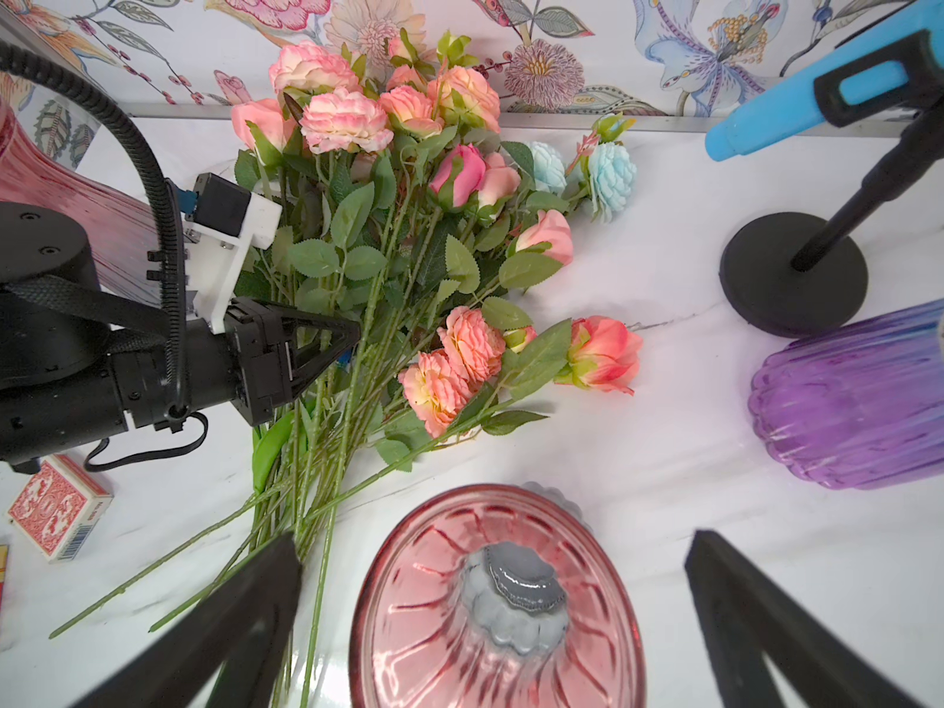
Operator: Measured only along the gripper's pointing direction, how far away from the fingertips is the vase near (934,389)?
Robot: 10 centimeters
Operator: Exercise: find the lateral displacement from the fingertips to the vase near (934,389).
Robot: right by 21 centimeters
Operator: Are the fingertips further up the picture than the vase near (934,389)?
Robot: no
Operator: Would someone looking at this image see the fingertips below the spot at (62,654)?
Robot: no
